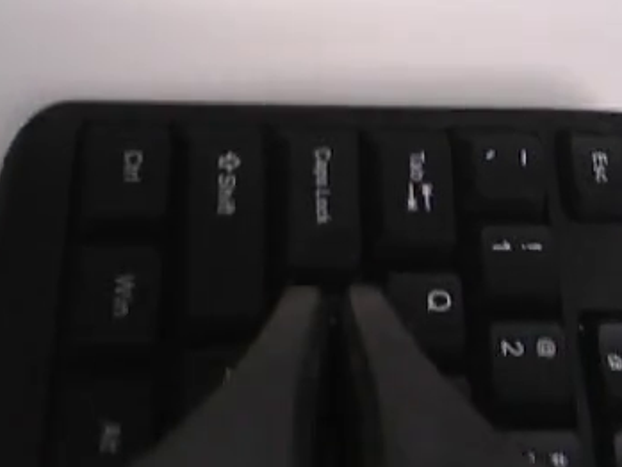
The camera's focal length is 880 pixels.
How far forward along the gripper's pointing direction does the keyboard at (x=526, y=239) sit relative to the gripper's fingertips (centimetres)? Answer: Still 5.3 centimetres.
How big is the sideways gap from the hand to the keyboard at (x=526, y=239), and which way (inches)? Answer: I'd say 1.5 inches right.
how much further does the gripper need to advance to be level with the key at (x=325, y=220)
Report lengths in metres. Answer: About 0.053 metres along the axis.
